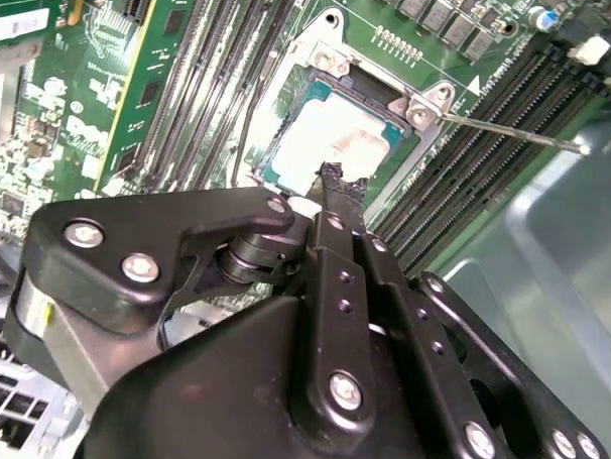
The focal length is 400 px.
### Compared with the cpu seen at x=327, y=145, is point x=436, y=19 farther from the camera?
Nope

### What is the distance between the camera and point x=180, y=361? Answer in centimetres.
6.1 cm

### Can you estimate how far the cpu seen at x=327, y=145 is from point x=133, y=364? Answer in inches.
5.2 in

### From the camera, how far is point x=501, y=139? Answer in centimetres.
17.9 cm

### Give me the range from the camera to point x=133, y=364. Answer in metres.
0.065 m

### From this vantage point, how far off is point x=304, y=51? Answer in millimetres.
161 mm

